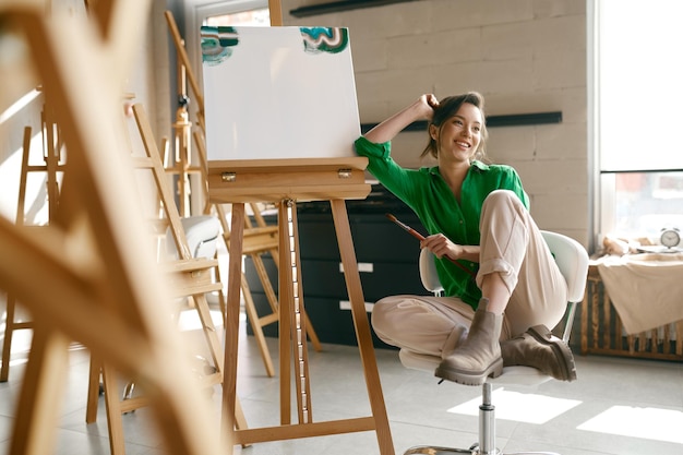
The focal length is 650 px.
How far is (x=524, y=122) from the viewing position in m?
3.43

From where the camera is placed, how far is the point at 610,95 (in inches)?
137

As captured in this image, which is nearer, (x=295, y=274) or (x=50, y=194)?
(x=295, y=274)

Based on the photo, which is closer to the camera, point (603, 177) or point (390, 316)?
point (390, 316)

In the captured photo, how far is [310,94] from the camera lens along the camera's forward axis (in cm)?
208

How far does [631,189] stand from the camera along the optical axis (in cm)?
348

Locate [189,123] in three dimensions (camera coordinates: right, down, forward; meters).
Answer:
(-0.88, -0.60, 3.77)

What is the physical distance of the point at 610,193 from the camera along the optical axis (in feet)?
11.5

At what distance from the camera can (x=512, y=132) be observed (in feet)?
11.5

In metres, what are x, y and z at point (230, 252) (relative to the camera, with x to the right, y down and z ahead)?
(-0.33, 0.07, 1.93)

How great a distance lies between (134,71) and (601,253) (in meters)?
3.29

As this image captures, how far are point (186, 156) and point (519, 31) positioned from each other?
196cm

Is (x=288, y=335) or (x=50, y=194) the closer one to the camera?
(x=288, y=335)

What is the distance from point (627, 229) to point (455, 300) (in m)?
1.92

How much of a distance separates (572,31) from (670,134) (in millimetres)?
742

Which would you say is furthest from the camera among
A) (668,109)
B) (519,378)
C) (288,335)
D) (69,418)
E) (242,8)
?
(242,8)

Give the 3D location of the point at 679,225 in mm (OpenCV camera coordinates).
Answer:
(1743, -11, 3369)

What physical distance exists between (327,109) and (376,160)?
0.23 meters

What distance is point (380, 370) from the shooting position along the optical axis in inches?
122

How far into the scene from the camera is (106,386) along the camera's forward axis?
6.75ft

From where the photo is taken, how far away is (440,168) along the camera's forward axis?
2.16m

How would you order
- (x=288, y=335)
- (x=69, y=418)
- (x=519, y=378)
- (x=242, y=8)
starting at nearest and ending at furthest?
1. (x=519, y=378)
2. (x=288, y=335)
3. (x=69, y=418)
4. (x=242, y=8)

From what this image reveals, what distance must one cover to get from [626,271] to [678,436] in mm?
1017
